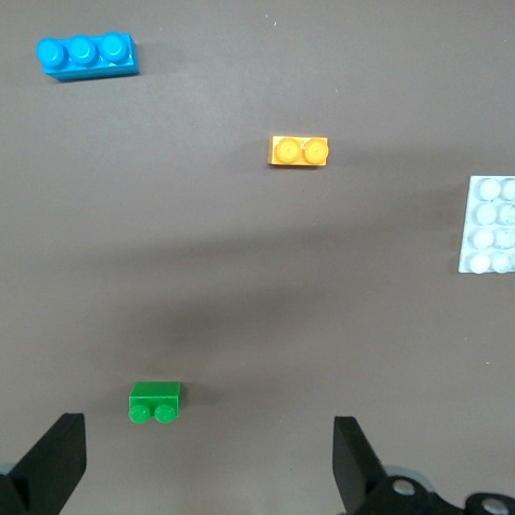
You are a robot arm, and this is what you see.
### Which way should a virtual pan shift the view, left or right, so that the blue three-stud brick located at x=80, y=57 drifts toward the centre?
left

### Suppose two copies of the blue three-stud brick located at x=80, y=57 slid sideways at the same speed in opposite directions. Which way, left or right, is the one that exits the photo last going?
right

### If I exchange the positions of the yellow block located at x=293, y=151 and the green brick located at x=153, y=399, which way does the green brick located at x=153, y=399 travel in this photo, left or right?
right

### If the camera pans right, will the green brick located at x=153, y=399 drift toward the middle of the frame?
no

